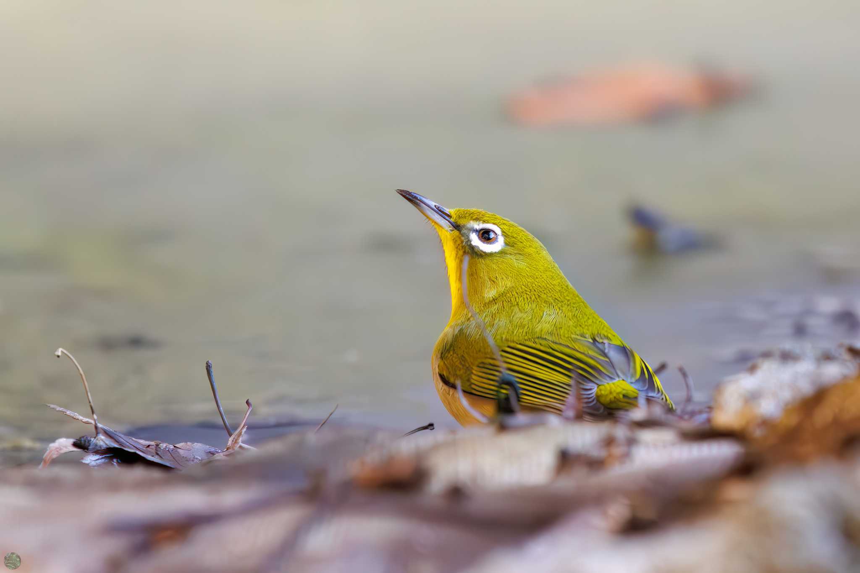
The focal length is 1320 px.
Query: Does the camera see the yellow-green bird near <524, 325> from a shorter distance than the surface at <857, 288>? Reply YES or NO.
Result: YES
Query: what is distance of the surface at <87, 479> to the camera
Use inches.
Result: 7.9 inches
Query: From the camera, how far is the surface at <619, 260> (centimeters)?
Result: 45.5 centimeters
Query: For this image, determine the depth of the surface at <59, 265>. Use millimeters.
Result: 451 millimeters
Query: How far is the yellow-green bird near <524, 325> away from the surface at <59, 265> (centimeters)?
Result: 19.8 centimeters
